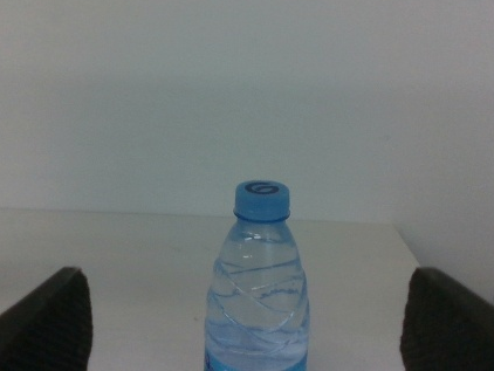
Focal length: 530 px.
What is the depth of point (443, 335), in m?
0.10
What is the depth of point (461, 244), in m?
0.66
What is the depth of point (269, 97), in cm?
60.3
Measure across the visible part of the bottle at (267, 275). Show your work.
Physical size ≈ 5.7 cm
Edge pixels: (213, 275), (304, 275)
Apparent size = 304 - 213 = 91 px
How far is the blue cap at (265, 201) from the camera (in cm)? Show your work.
Physical size ≈ 3.0 cm
Edge pixels: (235, 201), (288, 201)
Apparent size = 288 - 235 = 53 px
Distance = focal length · physical size / apparent size = 530 · 3.0 / 53 = 30.0 cm
